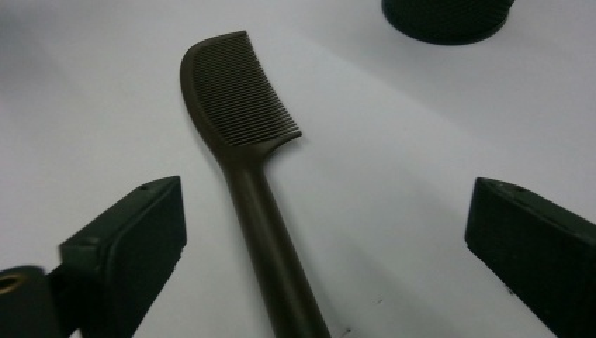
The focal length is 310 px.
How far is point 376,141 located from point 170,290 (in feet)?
0.402

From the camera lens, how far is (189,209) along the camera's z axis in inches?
6.02

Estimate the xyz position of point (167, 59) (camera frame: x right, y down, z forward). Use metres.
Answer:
(-0.089, -0.075, 0.209)

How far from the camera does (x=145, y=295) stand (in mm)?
67

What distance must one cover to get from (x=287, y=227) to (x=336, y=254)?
0.026 metres

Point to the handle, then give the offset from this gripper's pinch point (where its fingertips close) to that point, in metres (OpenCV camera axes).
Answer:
[271, 238], offset (-0.020, 0.023, 0.017)

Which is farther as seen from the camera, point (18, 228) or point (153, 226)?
point (18, 228)

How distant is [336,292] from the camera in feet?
0.421

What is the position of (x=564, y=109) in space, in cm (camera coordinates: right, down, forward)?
(14.4, -3.2, 16.3)

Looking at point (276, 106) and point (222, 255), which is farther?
point (276, 106)

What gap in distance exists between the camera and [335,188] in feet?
0.498

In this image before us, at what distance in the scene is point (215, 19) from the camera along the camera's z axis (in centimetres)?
22.8

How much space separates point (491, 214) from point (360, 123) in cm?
9.9

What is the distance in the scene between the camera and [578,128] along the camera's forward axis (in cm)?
15.7

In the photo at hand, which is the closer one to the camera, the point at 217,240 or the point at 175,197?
the point at 175,197

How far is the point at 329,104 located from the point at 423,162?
0.061 m

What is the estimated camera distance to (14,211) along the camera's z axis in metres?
0.160

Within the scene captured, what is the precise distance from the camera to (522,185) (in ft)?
0.474
